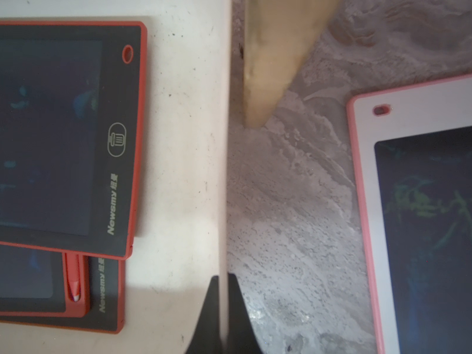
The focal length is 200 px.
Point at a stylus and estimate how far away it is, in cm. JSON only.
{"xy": [72, 257], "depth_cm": 13.1}
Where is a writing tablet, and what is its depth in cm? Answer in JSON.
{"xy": [40, 86], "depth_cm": 12.6}
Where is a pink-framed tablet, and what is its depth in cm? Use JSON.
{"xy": [428, 130], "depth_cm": 12.3}
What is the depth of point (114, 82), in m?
0.121
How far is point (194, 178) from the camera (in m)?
0.134
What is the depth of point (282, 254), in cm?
13.7
